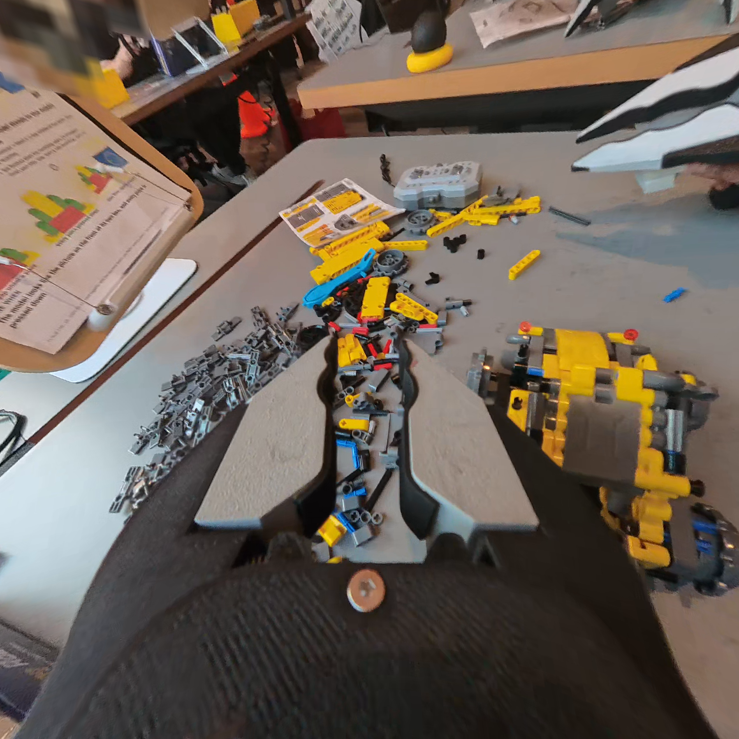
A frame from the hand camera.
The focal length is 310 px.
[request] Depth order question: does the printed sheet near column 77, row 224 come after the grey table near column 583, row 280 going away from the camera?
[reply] yes
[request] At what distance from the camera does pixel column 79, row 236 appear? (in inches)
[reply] 12.8
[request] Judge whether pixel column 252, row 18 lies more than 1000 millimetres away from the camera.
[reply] yes
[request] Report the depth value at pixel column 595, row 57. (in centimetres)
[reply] 37.3
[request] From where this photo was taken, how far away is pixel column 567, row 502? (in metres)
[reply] 0.067
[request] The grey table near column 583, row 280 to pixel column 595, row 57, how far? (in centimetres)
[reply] 31.1
